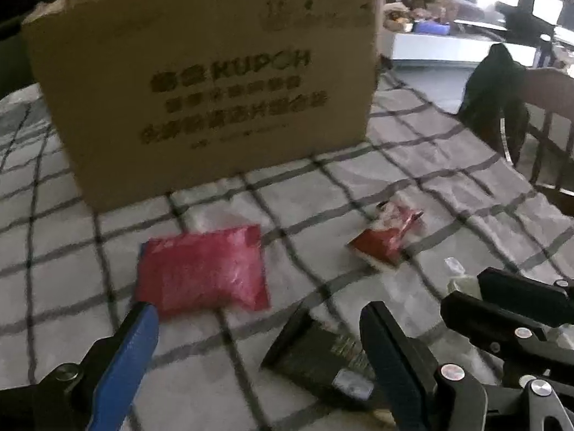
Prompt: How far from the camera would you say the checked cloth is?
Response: 7.5 inches or so.

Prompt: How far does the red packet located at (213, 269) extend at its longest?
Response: Somewhere around 2.9 inches.

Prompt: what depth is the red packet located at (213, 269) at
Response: I'd estimate 6.7 inches.

